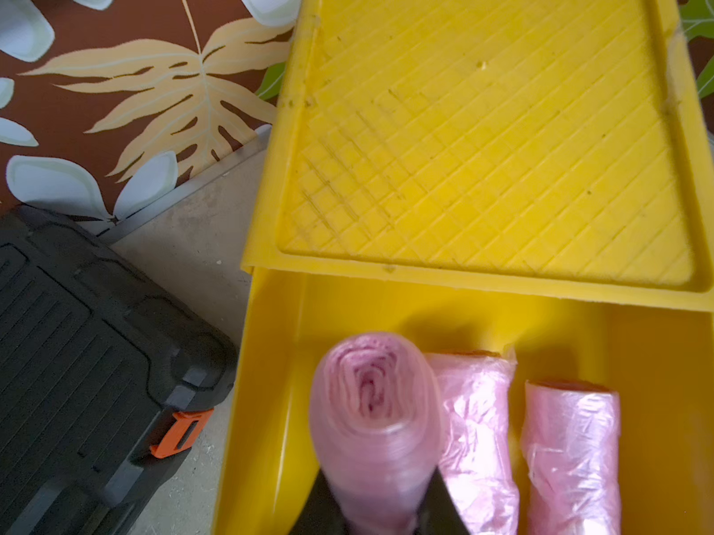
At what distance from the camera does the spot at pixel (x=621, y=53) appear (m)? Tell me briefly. Around 0.128m.
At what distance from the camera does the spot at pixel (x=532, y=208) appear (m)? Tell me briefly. Around 0.114m.
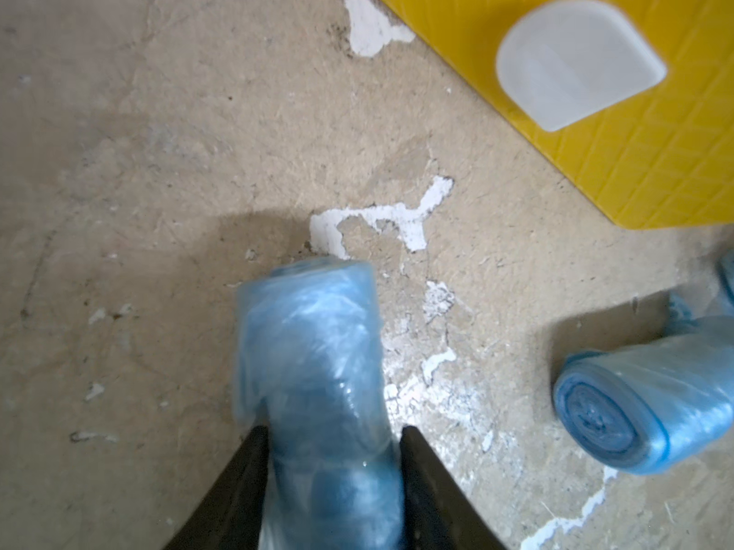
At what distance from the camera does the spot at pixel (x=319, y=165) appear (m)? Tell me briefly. Around 0.105m.
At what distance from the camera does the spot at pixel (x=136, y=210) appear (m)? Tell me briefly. Around 0.085m.
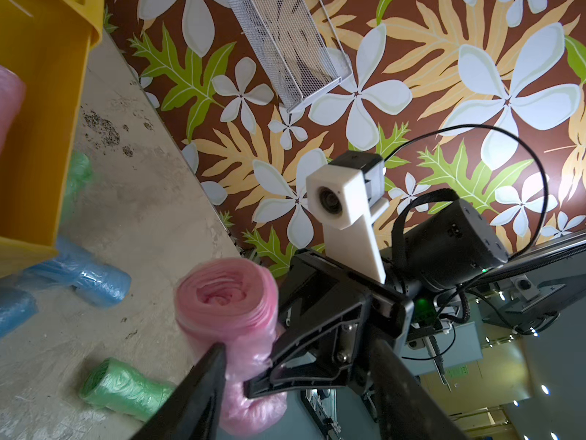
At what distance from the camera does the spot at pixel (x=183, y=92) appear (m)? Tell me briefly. Around 0.605m.
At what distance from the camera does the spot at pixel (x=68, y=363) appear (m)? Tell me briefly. Around 0.274m.
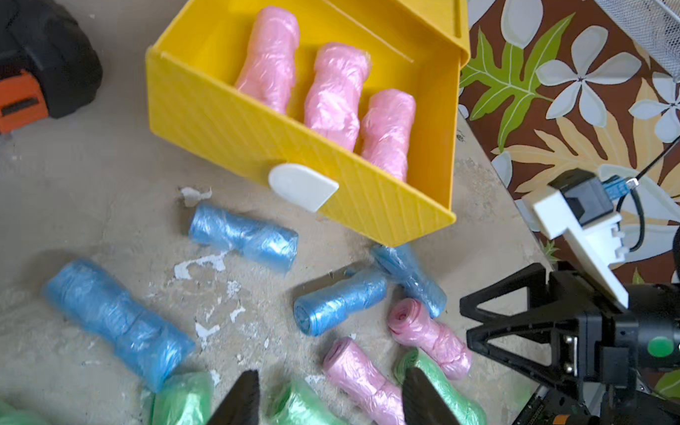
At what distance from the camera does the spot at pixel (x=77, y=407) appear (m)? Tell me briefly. Around 0.243m.
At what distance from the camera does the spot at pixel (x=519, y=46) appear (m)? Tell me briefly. Around 0.633m.
